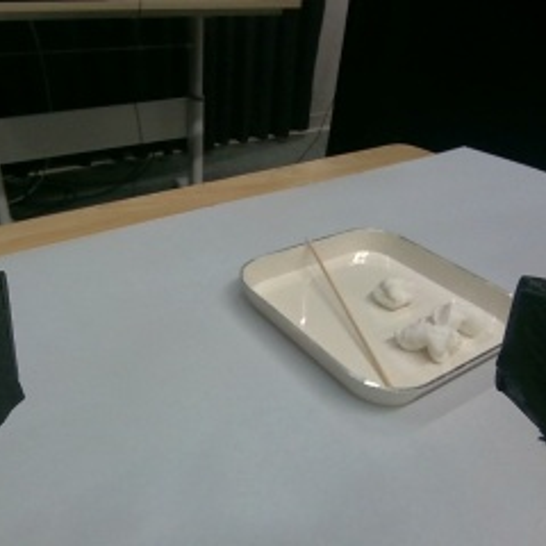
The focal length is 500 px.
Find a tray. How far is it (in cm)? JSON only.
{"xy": [367, 255], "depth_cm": 40.2}
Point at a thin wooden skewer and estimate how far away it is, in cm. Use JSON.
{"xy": [367, 349], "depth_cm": 30.4}
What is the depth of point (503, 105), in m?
0.97
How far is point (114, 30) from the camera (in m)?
1.75
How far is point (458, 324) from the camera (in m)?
0.31
